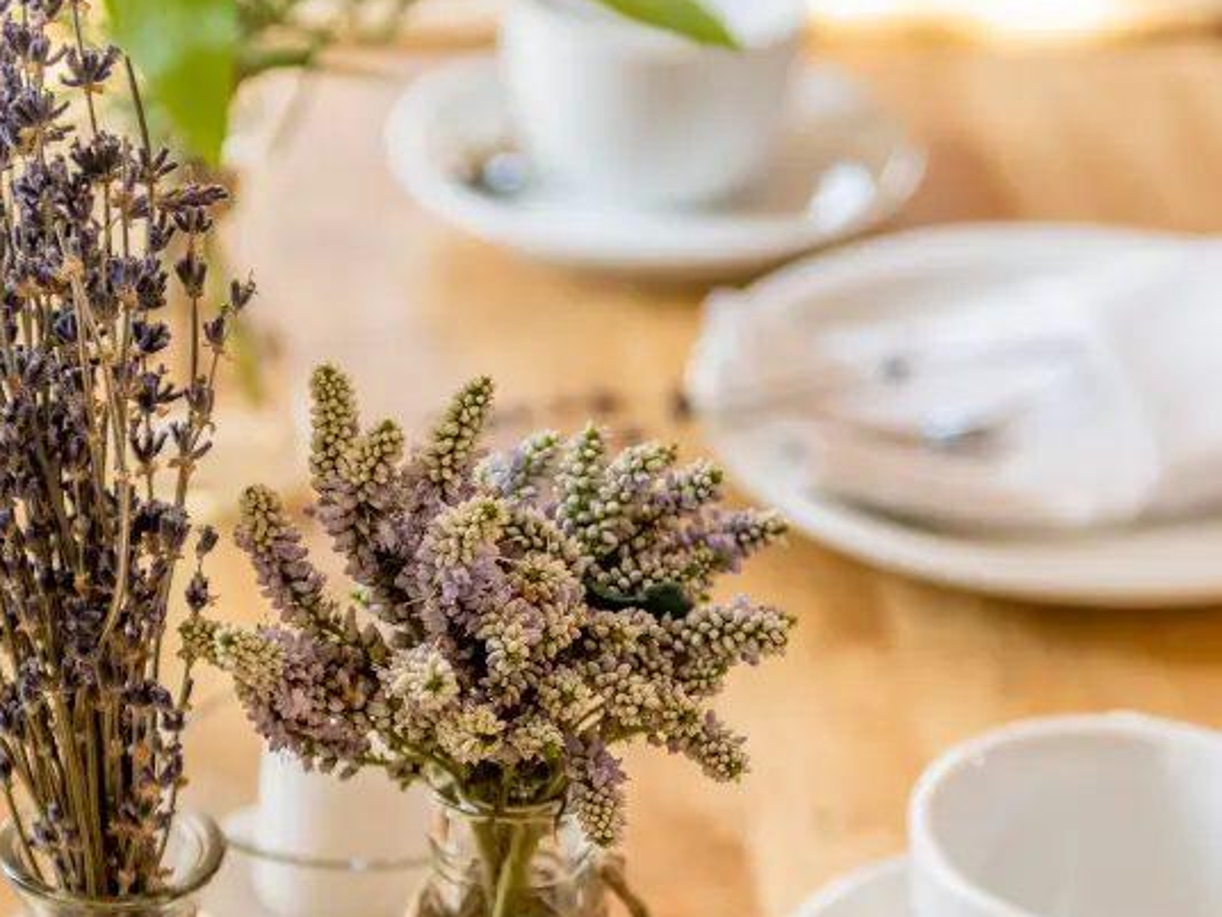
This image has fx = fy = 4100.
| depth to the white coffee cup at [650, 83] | 135 centimetres |
